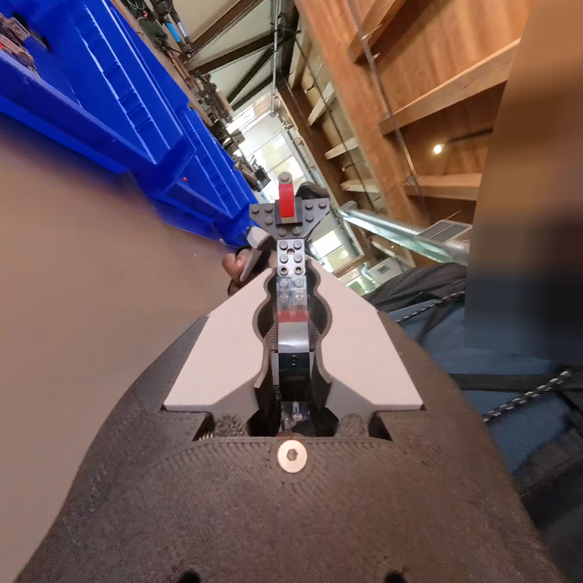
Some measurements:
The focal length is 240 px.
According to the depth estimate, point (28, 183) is 20 cm from the camera.
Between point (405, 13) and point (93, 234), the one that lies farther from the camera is point (405, 13).
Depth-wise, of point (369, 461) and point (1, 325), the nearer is point (369, 461).
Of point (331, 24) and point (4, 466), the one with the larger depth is point (331, 24).
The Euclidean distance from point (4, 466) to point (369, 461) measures 16 cm.
